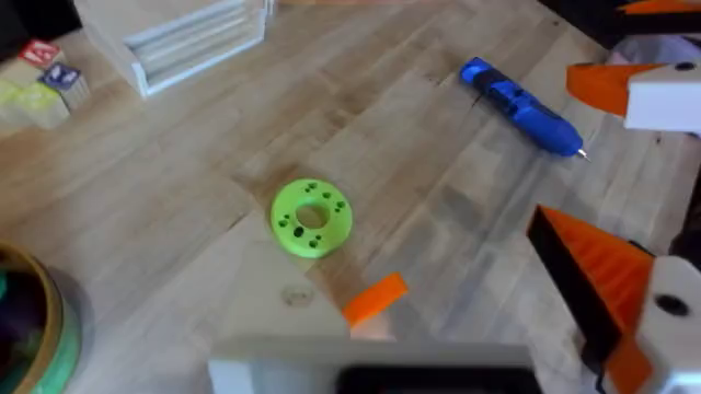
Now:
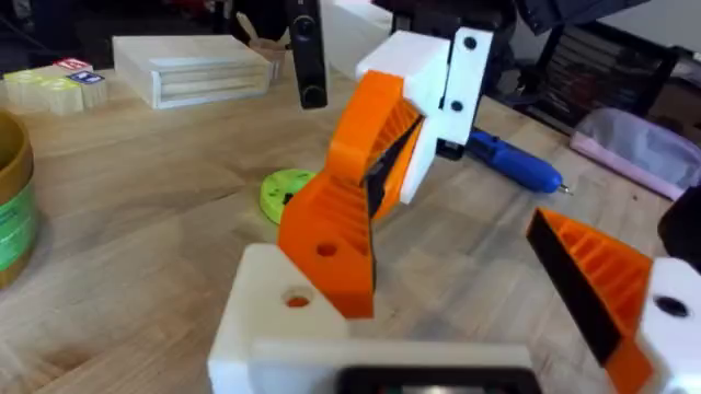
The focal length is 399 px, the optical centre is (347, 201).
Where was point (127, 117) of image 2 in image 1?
[117, 117]
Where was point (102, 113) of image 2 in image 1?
[90, 116]
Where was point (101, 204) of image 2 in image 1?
[122, 255]
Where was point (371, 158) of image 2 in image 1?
out of view
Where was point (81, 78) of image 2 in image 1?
[56, 78]
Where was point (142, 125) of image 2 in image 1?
[136, 127]
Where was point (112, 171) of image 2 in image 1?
[122, 207]
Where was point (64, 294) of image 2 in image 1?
[118, 370]
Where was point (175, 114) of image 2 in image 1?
[167, 101]
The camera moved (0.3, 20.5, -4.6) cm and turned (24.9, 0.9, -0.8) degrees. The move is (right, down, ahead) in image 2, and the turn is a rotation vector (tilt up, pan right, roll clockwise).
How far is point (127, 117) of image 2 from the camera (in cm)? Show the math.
In image 1: (117, 117)
Lens distortion: small
Without the rotation = (117, 117) rotated by (-24.9, -0.9, 0.8) degrees = (108, 290)
Shift in y = 290 - 117 = 173 px
Pixels from centre = 290 - 201 = 89 px
Depth = (focal length · move down - pixels from centre · move ahead) / shift = (399 · 20.5 - 89 · (-4.6)) / 173 = (8179.5 - (-409.4)) / 173 = 8588.9 / 173 = 49.6 cm
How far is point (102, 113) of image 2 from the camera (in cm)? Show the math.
In image 1: (90, 116)
Lens distortion: small
Without the rotation = (90, 116) rotated by (-24.9, -0.9, 0.8) degrees = (81, 288)
Shift in y = 288 - 113 = 175 px
Pixels from centre = 288 - 201 = 87 px
Depth = (focal length · move down - pixels from centre · move ahead) / shift = (399 · 20.5 - 87 · (-4.6)) / 175 = (8179.5 - (-400.2)) / 175 = 8579.7 / 175 = 49.0 cm
